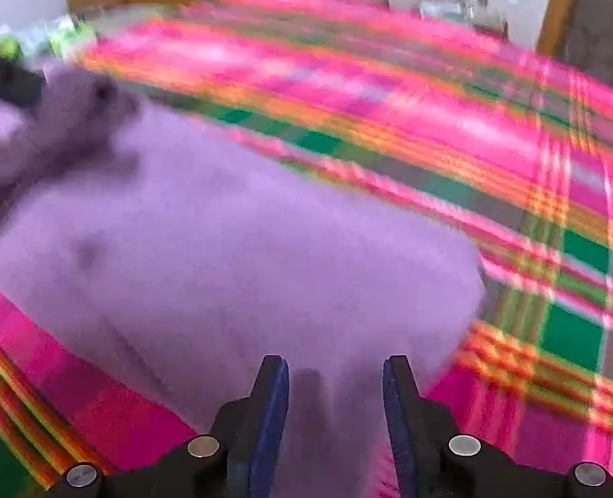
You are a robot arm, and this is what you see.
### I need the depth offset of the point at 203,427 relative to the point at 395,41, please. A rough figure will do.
I'd say -13 inches.

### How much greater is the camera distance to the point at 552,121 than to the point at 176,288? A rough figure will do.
Just about 7 inches.

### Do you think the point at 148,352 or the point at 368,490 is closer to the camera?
The point at 368,490 sits closer.

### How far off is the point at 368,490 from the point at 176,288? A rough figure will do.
Straight line: 5 inches.

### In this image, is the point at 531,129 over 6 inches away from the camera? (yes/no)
Yes

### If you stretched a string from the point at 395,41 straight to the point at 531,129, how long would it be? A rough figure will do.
About 9 inches, straight-line.

